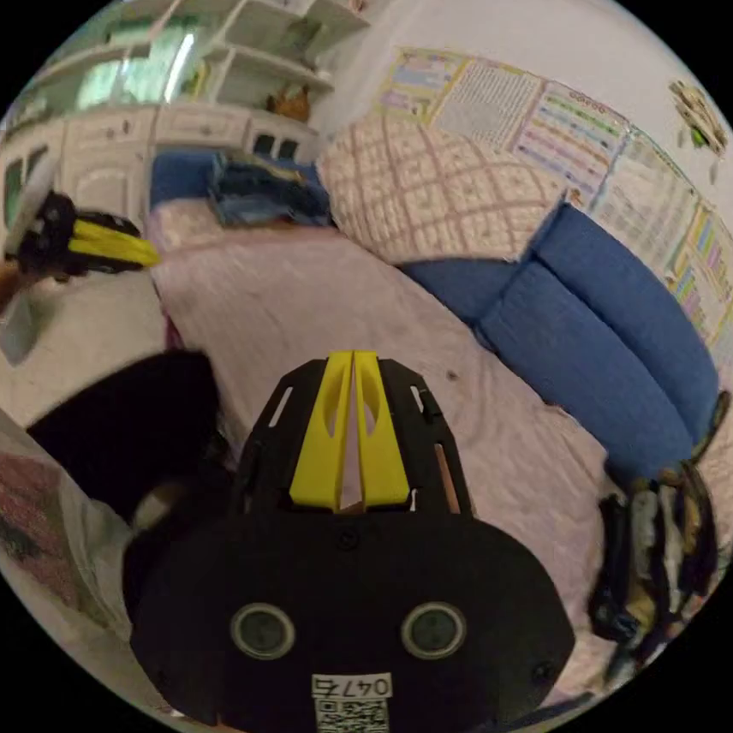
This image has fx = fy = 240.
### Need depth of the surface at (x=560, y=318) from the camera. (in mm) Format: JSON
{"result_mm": 641}

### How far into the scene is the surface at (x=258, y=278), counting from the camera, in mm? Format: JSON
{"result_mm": 583}

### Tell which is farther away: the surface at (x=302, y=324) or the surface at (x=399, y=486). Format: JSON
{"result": "surface at (x=302, y=324)"}

